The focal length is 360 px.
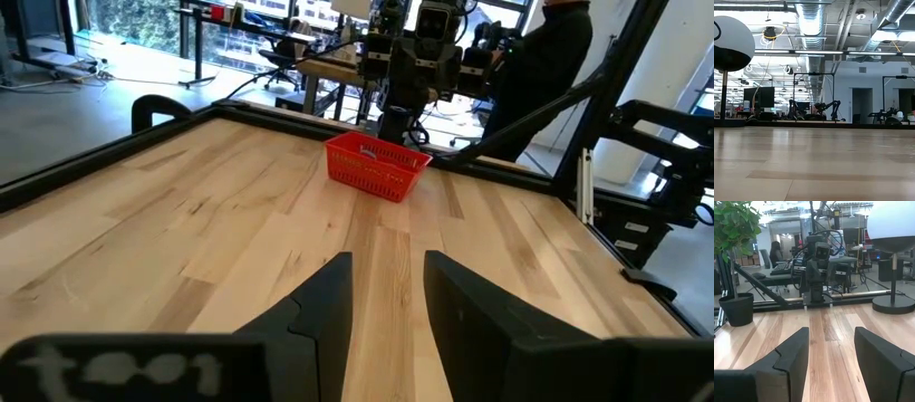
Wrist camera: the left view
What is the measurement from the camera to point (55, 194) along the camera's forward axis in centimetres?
38.6

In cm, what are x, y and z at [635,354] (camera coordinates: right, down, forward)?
(2.8, 1.5, 3.7)

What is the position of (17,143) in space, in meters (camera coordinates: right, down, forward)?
(-2.079, -0.377, 2.176)

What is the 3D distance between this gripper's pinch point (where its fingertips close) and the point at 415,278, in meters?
0.29

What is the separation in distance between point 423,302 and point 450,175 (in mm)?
409

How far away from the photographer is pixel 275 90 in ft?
11.54

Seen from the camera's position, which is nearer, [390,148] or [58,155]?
[390,148]

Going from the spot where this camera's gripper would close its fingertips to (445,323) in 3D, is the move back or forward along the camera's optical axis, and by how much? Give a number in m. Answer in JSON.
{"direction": "back", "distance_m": 0.022}

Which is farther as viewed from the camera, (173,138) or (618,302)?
(173,138)

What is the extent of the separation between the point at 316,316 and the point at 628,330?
1.455 ft

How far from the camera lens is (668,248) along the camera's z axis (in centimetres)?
270.2

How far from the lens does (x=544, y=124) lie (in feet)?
2.36

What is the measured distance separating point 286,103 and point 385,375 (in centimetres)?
264.9

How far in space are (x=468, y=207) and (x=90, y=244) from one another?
1.631ft

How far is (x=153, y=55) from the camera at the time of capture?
4.30m

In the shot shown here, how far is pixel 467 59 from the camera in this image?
53.0 centimetres

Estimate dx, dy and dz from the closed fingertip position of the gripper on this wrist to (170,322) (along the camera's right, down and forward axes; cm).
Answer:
(-15.3, 7.0, 16.3)

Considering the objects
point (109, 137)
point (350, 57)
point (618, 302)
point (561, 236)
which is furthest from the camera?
point (109, 137)

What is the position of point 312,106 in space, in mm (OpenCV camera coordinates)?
(-263, -547, 2001)

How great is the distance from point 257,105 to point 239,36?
3.70 metres

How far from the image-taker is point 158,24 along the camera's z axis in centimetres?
405.3

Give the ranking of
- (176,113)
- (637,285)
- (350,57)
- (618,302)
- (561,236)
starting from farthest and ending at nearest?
(350,57) > (176,113) > (561,236) > (637,285) > (618,302)

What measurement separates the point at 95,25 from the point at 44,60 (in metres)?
1.06

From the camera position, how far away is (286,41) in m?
3.18

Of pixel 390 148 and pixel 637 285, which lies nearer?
pixel 637 285

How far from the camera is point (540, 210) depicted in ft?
2.11

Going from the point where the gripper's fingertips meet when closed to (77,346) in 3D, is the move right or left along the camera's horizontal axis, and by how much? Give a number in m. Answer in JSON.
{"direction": "left", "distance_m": 0.038}
